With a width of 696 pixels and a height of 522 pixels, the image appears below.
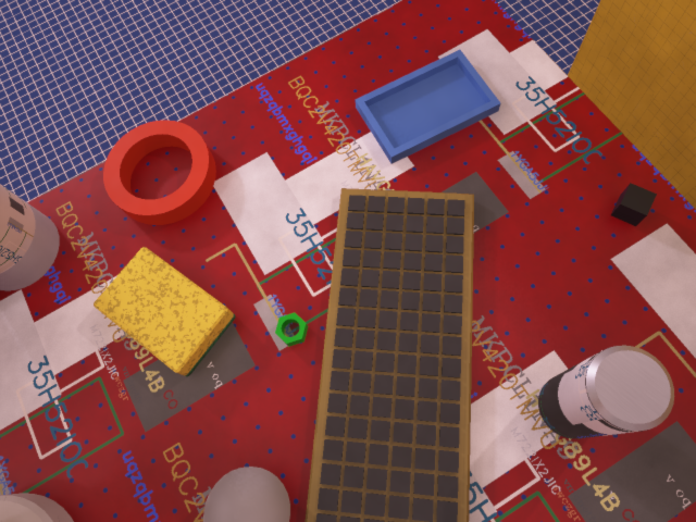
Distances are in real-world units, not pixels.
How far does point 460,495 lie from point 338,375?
13.7 cm

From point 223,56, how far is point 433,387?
1.514m

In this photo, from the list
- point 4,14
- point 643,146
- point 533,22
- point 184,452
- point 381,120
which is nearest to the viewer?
point 184,452

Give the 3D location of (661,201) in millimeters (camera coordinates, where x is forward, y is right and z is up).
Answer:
(522, 300, 57)

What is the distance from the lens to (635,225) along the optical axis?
0.514m

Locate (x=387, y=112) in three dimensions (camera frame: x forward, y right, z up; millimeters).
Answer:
(579, 42, 157)

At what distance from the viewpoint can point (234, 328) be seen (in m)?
0.514

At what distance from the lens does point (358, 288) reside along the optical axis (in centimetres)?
50.3

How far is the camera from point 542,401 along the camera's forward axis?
451 millimetres

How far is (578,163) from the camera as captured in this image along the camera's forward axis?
1.781 feet

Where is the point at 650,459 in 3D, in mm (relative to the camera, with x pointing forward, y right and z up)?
(446, 248, -162)

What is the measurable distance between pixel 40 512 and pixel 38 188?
138.3cm

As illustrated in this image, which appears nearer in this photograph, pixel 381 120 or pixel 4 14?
pixel 381 120

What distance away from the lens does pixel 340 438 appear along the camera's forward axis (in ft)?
1.504

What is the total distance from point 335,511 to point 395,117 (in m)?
0.383

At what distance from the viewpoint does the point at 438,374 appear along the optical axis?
470 mm

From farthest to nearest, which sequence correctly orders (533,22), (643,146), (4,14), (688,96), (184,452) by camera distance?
(4,14) > (533,22) > (643,146) > (688,96) > (184,452)

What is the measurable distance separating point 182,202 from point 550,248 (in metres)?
0.359

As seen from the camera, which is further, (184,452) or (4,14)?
(4,14)

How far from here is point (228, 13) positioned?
5.761 feet

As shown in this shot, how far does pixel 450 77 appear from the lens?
587mm

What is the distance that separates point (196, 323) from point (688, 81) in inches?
32.08
